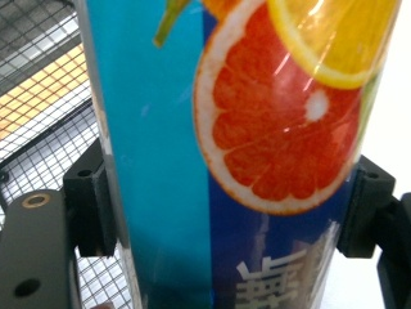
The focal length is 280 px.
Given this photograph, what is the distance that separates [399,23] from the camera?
0.33 meters

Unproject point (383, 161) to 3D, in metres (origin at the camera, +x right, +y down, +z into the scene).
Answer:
(0.188, 0.007, 0.297)

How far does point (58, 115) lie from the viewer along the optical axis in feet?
1.03

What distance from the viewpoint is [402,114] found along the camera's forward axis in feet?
1.01

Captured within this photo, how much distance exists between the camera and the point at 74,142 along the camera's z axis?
0.31m

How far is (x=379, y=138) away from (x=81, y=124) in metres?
0.33

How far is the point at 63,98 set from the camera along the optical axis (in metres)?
0.32

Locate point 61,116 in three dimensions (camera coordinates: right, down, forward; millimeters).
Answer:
(-166, -43, 314)

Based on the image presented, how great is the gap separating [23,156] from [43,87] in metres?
0.08

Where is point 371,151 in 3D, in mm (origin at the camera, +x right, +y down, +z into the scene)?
(177, -3, 301)

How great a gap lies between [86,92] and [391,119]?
34.1 centimetres

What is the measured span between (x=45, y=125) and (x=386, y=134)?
0.38m

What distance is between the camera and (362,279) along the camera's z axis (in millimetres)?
277

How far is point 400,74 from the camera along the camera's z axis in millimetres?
317

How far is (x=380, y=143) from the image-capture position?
0.30 meters

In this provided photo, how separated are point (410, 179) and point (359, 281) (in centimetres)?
11.7

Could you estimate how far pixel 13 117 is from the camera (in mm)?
313
